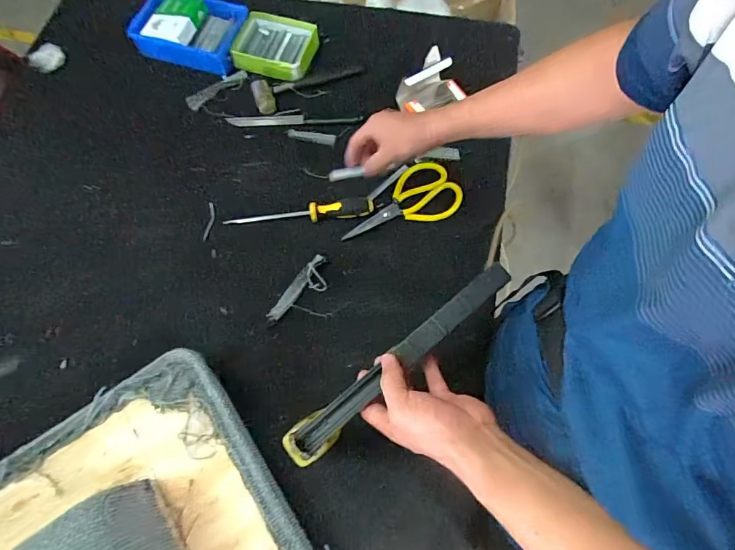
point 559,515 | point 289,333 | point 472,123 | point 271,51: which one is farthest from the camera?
point 271,51

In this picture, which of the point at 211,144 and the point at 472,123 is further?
the point at 211,144

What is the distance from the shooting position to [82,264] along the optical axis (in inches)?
26.73

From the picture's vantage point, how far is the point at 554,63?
477 mm

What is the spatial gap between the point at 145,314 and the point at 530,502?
1.905ft

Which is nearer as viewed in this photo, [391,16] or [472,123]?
[472,123]

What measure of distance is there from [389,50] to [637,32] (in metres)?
0.57

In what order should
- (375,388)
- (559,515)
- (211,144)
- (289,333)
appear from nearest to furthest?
1. (559,515)
2. (375,388)
3. (289,333)
4. (211,144)

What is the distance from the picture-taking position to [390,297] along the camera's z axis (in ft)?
2.24

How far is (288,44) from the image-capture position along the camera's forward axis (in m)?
0.85

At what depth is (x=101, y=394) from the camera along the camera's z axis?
0.56 meters

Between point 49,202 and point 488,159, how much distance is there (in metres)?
0.73

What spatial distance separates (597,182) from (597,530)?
1021mm

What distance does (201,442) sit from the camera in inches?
21.34

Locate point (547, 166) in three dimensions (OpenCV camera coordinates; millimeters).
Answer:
(465, -281, 1092)

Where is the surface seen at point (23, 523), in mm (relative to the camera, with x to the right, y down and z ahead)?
(-408, 294, 519)

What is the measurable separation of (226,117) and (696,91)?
0.73 metres

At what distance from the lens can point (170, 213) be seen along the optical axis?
730mm

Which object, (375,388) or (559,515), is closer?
(559,515)

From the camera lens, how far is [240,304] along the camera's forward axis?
67.5 cm

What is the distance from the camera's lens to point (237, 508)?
0.53 metres

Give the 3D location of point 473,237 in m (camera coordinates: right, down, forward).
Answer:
(0.177, -0.064, 0.709)
